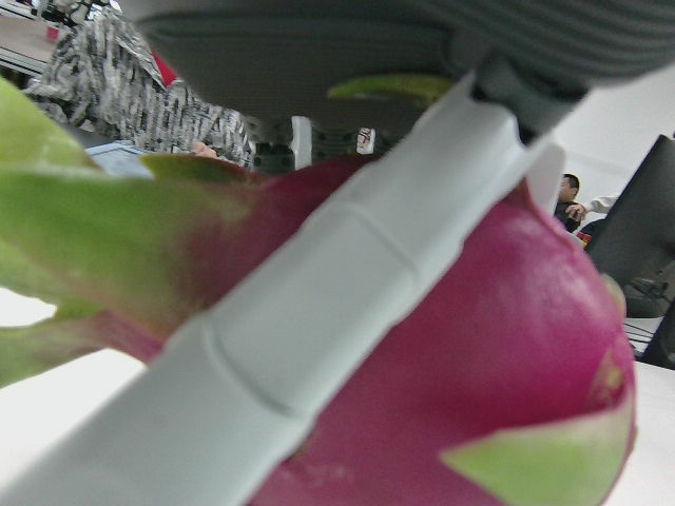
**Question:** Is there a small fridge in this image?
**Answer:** nope

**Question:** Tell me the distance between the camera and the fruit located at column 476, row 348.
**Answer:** 90 millimetres

